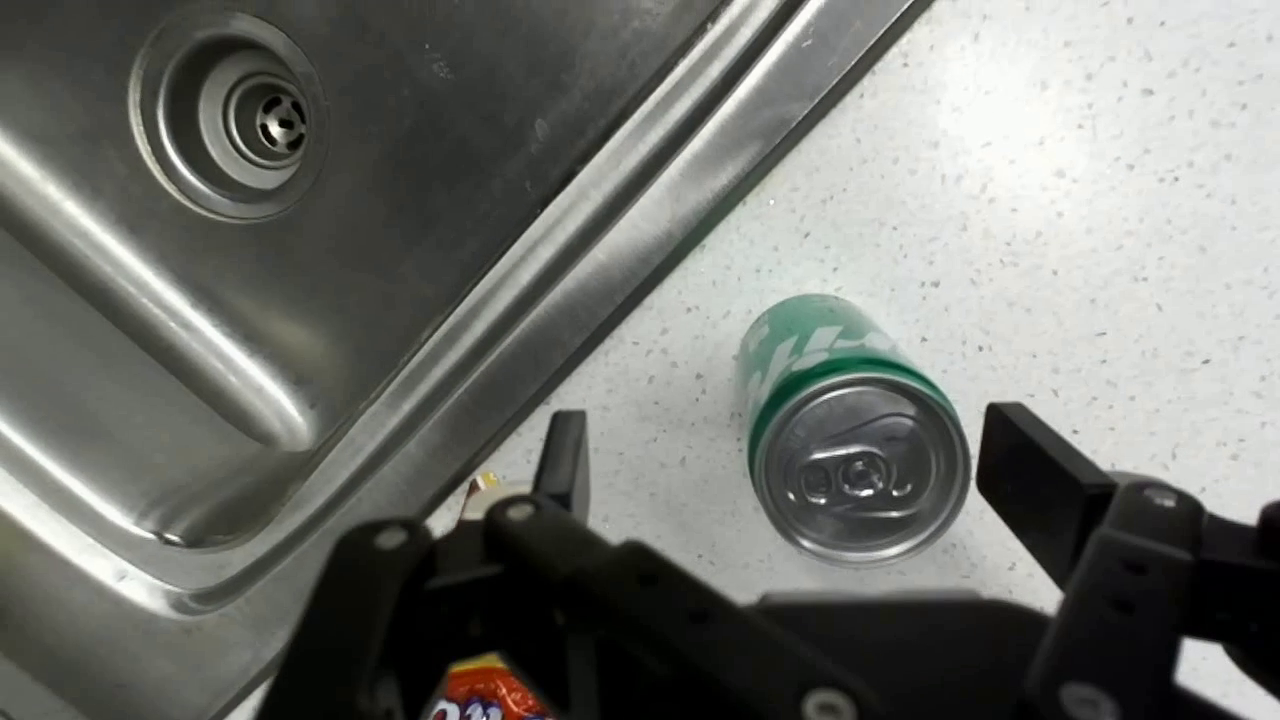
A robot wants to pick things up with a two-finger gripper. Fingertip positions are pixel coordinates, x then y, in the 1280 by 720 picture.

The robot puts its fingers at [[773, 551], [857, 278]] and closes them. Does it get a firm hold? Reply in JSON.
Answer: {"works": true}

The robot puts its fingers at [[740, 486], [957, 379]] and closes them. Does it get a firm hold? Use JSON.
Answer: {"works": true}

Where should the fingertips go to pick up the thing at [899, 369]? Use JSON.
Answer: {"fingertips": [[722, 479], [968, 374]]}

